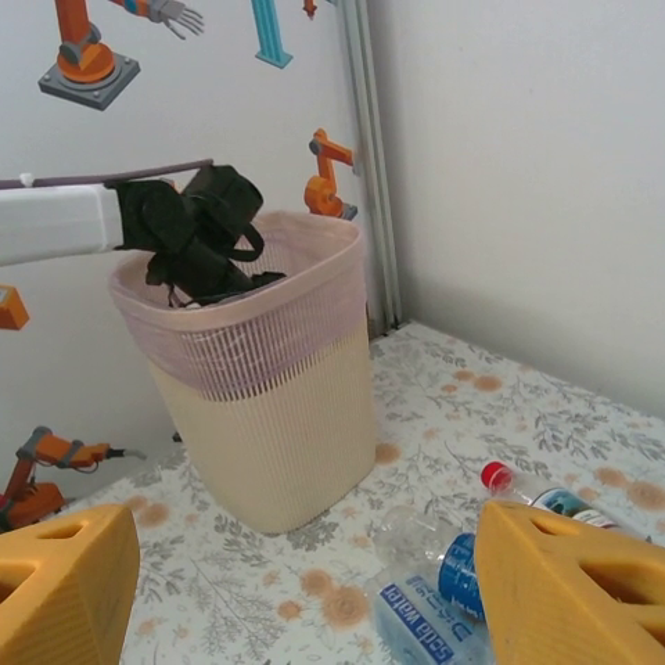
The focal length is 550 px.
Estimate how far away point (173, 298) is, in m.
0.55
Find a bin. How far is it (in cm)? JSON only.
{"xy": [261, 373], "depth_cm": 51.1}
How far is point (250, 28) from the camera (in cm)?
75.8
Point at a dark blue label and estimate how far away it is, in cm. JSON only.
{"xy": [457, 581], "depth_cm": 47.5}
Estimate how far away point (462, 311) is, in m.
0.97
